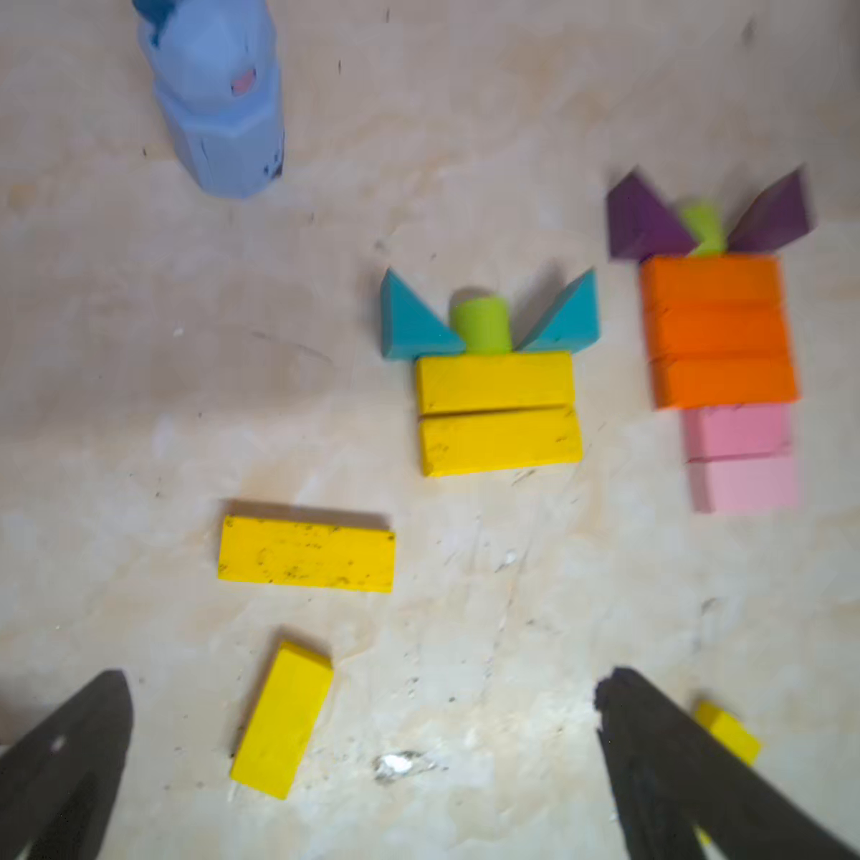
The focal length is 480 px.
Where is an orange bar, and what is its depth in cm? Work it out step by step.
Pixel: (694, 383)
Opposite edges: (654, 385), (795, 377)
Apparent span = sqrt((795 - 654)^2 + (385 - 377)^2) = 141 px
Real span: about 8.9 cm
Depth = focal length * real span / apparent span = 480 * 8.9 / 141 = 30.3 cm
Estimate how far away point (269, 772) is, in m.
0.236
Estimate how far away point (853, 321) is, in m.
0.325
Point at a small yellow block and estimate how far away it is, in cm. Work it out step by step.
Pixel: (522, 380)
Opposite edges: (416, 386), (572, 376)
Apparent span = sqrt((572 - 416)^2 + (386 - 376)^2) = 156 px
Real span: about 9.2 cm
Depth = focal length * real span / apparent span = 480 * 9.2 / 156 = 28.3 cm
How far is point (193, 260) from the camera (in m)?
0.277
